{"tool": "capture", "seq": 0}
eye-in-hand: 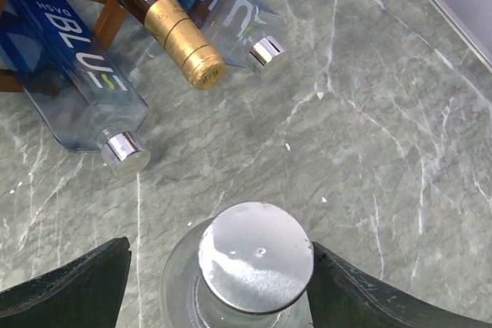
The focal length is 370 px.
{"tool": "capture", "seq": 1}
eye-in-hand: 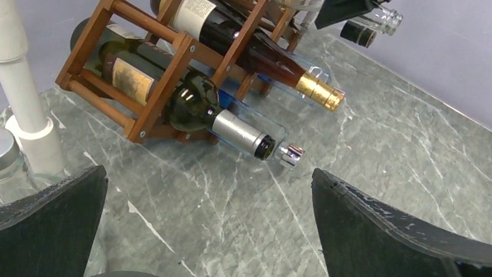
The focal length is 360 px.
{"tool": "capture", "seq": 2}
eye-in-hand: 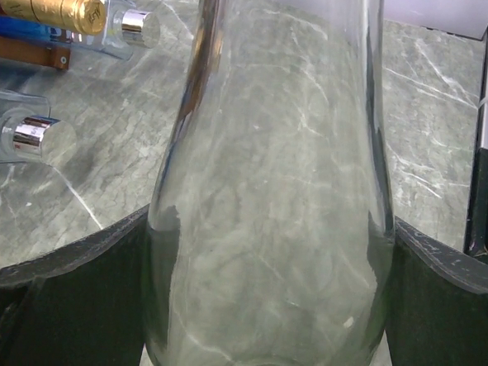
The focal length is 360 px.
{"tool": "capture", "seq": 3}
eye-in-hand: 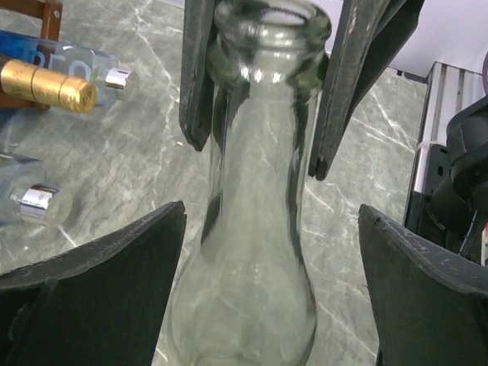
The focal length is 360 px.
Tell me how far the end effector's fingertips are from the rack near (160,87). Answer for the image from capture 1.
23.6 cm
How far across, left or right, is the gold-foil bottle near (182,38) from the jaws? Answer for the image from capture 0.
left by 2.9 cm
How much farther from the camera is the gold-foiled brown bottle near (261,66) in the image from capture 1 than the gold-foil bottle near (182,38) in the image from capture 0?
26.1 cm
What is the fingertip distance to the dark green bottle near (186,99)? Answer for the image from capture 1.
26.5 cm
